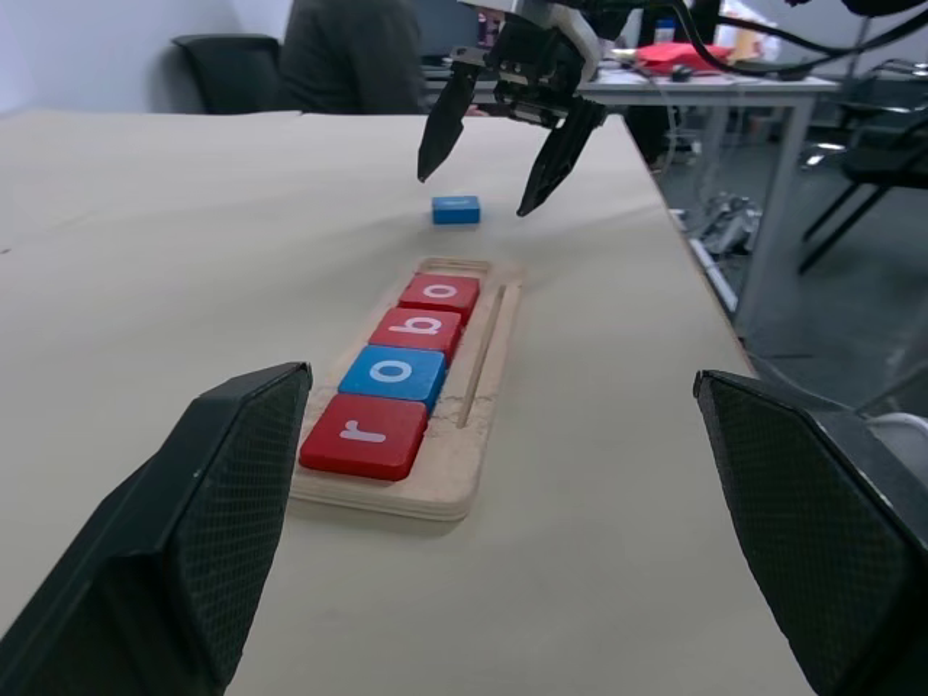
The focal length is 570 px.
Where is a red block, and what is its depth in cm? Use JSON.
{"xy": [366, 435], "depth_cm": 16.2}
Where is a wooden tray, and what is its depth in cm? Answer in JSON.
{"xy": [440, 489], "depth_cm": 15.1}
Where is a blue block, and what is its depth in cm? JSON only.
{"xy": [392, 373], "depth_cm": 18.9}
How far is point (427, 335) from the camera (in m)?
0.21
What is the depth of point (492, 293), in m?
0.26
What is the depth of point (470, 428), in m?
0.17
